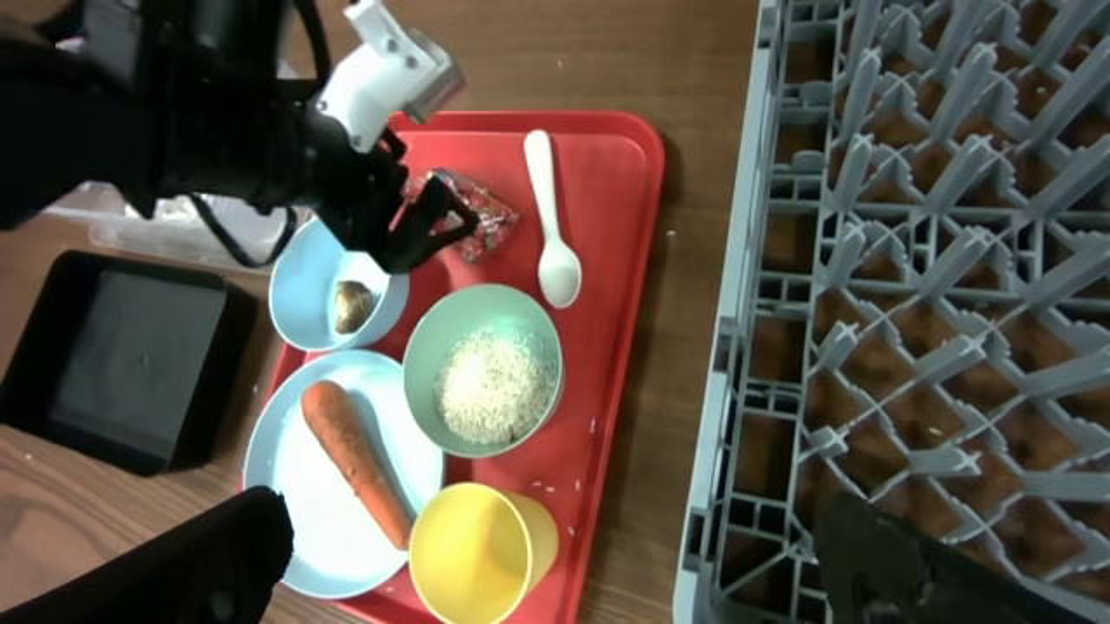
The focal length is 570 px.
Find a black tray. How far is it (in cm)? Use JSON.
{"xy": [132, 344], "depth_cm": 56.7}
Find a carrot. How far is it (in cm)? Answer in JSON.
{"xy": [325, 401], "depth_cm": 42.7}
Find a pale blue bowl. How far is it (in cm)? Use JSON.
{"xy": [314, 266], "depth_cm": 46.7}
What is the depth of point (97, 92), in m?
0.22
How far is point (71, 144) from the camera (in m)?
0.22
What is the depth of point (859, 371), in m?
0.34
